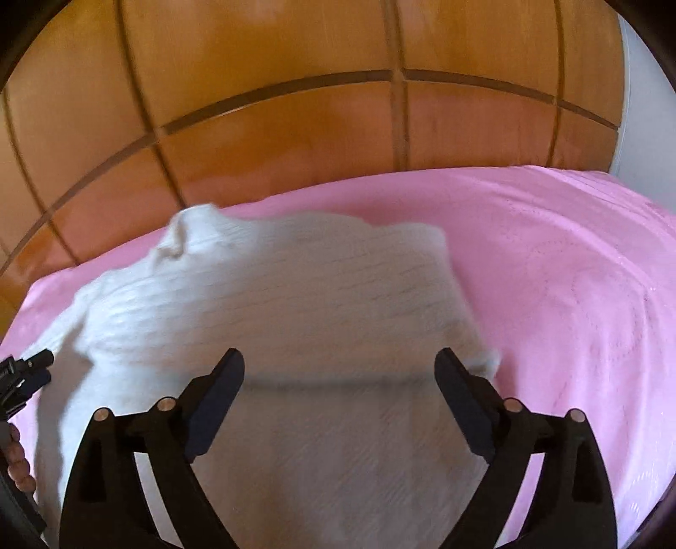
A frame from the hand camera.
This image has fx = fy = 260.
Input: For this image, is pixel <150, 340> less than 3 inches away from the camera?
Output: Nope.
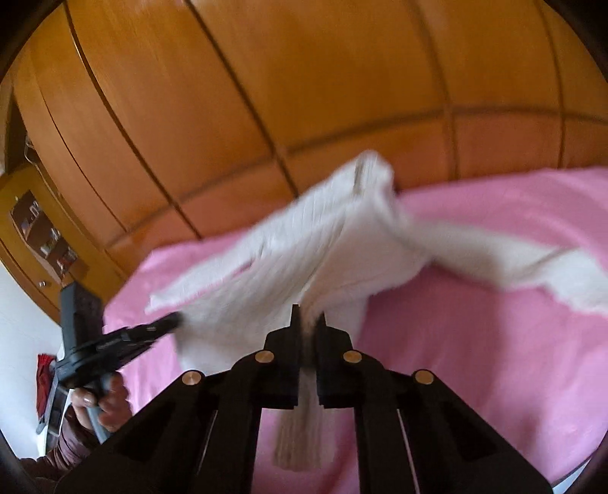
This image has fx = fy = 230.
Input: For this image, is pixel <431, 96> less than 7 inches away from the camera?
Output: Nope.
